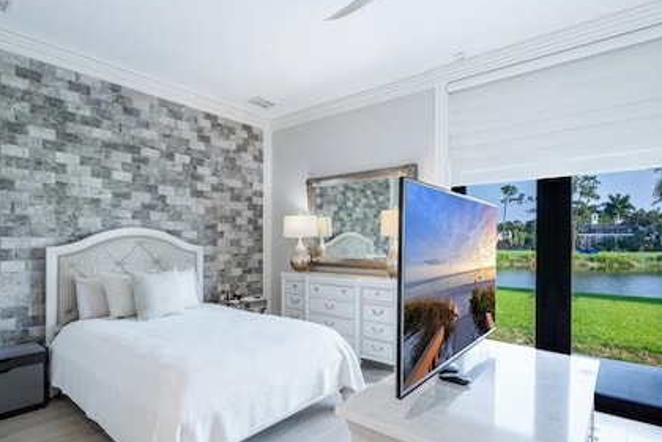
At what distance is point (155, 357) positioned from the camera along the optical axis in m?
1.95

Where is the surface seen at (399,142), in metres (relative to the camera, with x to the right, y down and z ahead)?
(0.64, -0.75, 3.90)

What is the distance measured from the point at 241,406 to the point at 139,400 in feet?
1.72

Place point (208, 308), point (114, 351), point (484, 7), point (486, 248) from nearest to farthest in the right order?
point (486, 248) < point (114, 351) < point (484, 7) < point (208, 308)

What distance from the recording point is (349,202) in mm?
4239

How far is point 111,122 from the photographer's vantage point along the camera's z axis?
3.34m

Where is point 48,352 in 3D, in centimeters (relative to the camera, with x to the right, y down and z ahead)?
(-212, 99, 264)

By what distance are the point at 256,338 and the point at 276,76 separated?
247 cm

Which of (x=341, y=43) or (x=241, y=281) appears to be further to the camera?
(x=241, y=281)

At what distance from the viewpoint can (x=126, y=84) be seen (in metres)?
3.46

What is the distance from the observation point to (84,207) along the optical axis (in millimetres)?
3116

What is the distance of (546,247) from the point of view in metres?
3.18

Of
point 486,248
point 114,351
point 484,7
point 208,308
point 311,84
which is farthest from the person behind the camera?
point 311,84

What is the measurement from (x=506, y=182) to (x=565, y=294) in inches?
38.8

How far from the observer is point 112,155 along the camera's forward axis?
3.33 meters

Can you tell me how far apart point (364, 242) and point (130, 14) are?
2.82 meters

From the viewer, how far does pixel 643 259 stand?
9.62 ft

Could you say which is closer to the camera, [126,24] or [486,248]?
[486,248]

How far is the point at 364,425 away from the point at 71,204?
10.2 ft

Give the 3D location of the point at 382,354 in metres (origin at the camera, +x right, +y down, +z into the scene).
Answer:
(0.45, 1.23, 3.52)

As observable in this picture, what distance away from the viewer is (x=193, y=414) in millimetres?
1693

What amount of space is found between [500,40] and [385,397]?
2.97 metres
